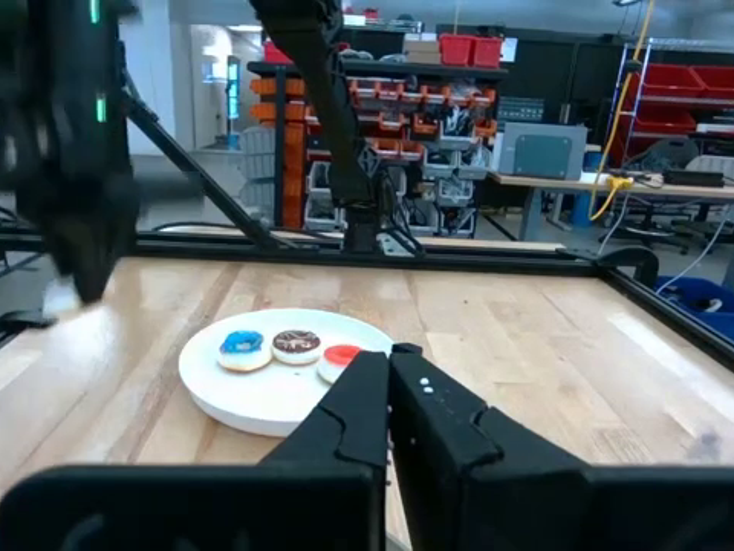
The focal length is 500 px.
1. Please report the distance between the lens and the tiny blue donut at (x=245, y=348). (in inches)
17.5 inches
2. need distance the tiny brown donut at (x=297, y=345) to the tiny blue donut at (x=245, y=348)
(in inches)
2.0 inches
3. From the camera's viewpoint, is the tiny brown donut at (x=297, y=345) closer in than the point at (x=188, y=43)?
yep
